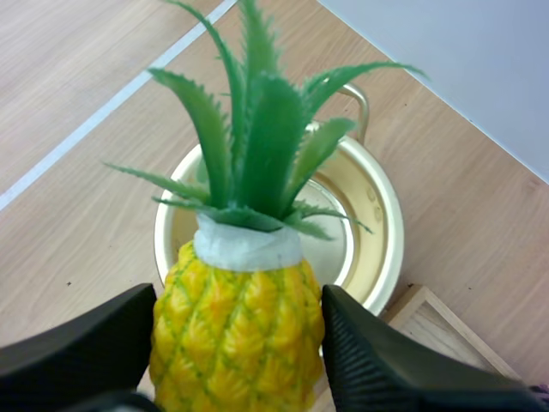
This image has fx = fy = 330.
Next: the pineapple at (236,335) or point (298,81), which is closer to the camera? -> The pineapple at (236,335).
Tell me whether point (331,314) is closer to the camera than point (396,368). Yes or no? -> No.
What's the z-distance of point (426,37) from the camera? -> 0.272 m.
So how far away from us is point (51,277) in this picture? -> 0.293 m.
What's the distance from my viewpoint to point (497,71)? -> 0.247 m.
